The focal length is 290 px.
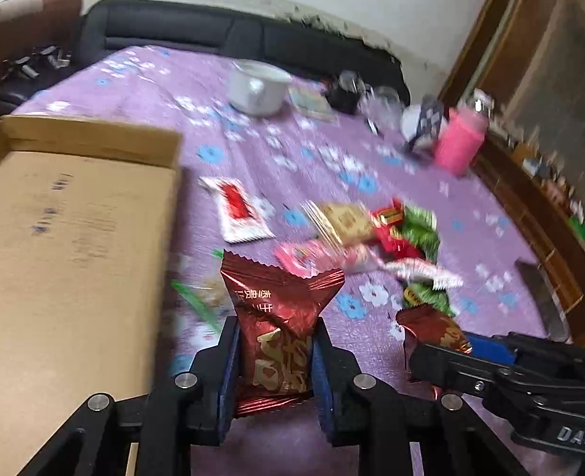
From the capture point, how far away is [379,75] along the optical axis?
138.0 centimetres

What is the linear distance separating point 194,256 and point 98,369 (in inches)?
3.96

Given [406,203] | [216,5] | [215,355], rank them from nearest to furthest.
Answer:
[215,355] < [406,203] < [216,5]

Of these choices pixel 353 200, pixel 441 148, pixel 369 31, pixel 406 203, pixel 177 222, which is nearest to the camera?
pixel 177 222

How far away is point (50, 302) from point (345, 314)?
0.647ft

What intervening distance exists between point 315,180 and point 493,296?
0.866 ft

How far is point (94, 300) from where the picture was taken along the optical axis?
5.47 inches

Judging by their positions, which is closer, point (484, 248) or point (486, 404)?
point (486, 404)

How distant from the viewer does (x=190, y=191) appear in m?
0.237

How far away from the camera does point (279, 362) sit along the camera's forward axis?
0.094 m

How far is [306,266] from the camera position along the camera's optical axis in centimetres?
20.2

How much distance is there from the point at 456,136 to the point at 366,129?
18.9 centimetres

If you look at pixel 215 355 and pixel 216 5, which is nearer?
pixel 215 355

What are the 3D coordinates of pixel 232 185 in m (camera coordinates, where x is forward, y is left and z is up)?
(0.245, 0.052, 0.046)

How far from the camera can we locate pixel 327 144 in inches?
14.98

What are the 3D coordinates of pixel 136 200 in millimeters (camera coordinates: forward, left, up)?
(205, 122, 31)

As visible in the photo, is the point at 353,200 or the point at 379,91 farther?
the point at 379,91

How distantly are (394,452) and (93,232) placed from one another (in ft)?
0.681

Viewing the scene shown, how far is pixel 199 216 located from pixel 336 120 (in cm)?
36.9

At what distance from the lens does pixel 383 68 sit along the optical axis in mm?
1374

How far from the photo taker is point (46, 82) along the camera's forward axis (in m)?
0.755

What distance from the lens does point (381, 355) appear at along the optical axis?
0.191 metres

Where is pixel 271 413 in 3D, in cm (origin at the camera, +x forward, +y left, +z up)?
(13.9, 1.0, -9.5)
